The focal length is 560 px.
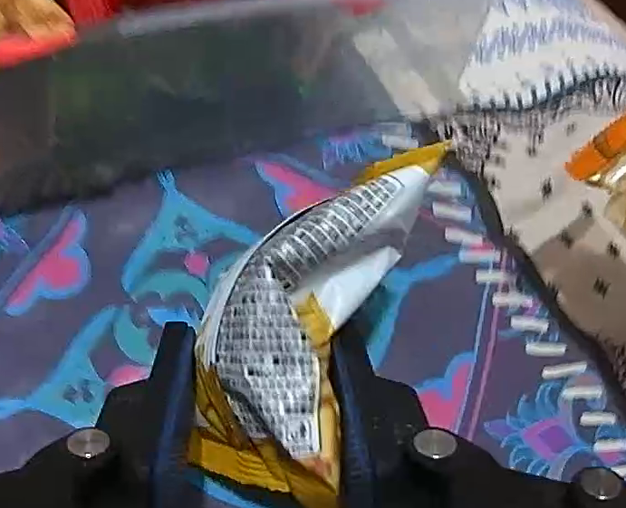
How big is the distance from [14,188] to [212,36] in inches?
3.49

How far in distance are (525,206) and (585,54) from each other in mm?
140

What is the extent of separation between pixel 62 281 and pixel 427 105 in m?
0.16

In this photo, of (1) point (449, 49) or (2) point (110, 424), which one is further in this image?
(1) point (449, 49)

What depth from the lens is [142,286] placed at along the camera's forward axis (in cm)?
16.7

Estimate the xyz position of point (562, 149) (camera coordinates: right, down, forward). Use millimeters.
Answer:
(107, -42, 218)

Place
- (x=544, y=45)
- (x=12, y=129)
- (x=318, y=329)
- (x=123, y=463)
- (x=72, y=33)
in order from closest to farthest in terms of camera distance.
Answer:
(x=123, y=463), (x=318, y=329), (x=72, y=33), (x=12, y=129), (x=544, y=45)

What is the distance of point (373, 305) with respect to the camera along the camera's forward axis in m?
0.17

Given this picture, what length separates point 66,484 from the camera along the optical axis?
2.67 inches

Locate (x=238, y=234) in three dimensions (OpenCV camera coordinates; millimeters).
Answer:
(-24, -7, 183)

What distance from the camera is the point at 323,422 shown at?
3.95 inches

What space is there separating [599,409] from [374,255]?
0.10 m

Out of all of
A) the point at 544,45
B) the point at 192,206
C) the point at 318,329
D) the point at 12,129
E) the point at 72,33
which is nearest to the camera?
the point at 318,329

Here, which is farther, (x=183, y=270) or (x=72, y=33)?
(x=183, y=270)

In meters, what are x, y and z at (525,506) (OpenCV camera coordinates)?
(0.032, 0.038, 0.072)

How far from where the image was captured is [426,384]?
15.6 cm

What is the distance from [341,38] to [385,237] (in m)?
0.09

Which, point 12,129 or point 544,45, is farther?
point 544,45

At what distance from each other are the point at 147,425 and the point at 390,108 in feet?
0.57

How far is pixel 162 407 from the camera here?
3.52 inches

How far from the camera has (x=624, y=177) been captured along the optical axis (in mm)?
130

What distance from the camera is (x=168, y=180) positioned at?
191mm

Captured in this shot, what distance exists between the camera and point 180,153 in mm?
195
